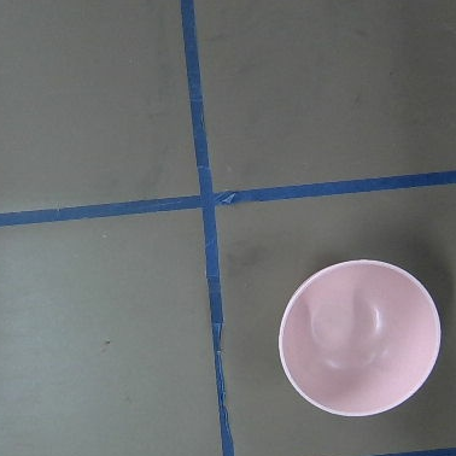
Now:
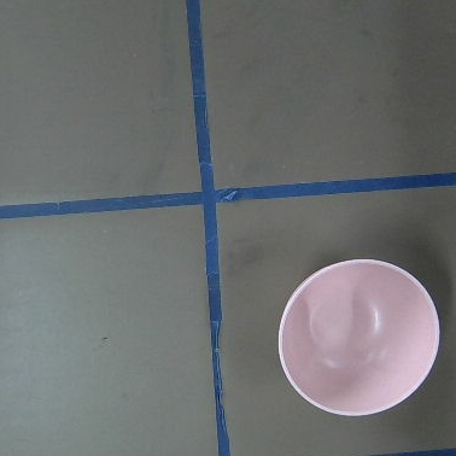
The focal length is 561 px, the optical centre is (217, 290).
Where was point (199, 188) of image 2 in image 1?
[198, 192]
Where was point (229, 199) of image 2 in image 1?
[228, 202]
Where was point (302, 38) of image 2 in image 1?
[297, 39]
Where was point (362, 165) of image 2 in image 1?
[360, 166]
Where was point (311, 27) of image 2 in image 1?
[306, 28]
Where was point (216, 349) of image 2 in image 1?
[218, 351]
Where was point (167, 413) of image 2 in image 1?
[170, 416]
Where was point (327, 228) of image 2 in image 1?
[326, 229]
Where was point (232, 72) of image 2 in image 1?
[228, 76]
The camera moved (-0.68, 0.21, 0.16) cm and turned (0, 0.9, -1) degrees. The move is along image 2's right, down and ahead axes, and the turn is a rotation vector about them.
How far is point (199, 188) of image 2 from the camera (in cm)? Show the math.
Match in image 1: (198, 192)
Lens distortion: small
Corrected for the turn = (198, 192) rotated by (0, -0.9, 1) degrees = (191, 192)
Shift in x = 191 - 199 = -8 px, too small to triangulate
Estimated depth: about 44.1 cm
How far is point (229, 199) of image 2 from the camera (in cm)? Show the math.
Match in image 1: (228, 202)
Lens distortion: small
Corrected for the turn = (228, 202) rotated by (0, -0.9, 1) degrees = (221, 202)
Shift in x = 221 - 229 = -8 px, too small to triangulate
Estimated depth: about 44.3 cm
